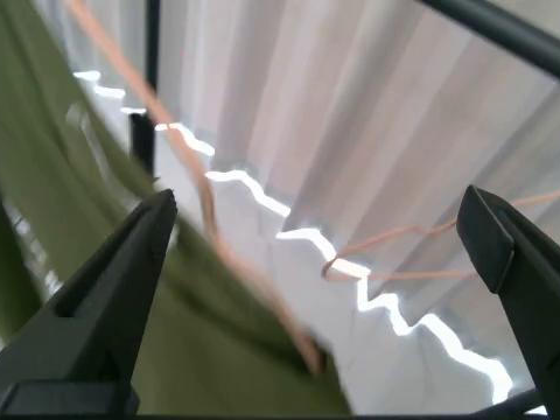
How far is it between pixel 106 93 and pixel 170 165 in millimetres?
523

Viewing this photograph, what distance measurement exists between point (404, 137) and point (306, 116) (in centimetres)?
34.4

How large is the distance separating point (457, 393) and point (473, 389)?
2.46 inches

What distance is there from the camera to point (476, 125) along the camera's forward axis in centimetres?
91.0

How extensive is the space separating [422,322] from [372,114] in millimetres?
775

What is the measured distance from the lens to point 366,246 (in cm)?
139.8

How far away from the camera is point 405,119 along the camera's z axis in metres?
1.034

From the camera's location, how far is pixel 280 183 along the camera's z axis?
1.508 m

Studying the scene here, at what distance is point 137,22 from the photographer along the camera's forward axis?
4.643 feet

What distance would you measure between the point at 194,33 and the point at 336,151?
67.0 centimetres

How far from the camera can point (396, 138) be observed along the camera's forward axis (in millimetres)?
1087

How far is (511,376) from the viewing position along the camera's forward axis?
1.223 metres

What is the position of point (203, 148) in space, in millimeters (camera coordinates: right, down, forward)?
(-335, -269, 1655)

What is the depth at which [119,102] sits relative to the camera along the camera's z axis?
5.736 ft

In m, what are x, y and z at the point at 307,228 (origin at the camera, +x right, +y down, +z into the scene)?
(0.111, 0.073, 1.533)

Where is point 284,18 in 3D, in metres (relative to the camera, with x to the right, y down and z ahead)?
(0.012, -0.569, 1.108)

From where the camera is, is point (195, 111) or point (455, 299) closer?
point (455, 299)

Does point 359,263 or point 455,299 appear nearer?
point 455,299

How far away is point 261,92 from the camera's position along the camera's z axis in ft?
4.393

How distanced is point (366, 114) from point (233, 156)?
645mm

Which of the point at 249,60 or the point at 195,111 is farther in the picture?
the point at 195,111
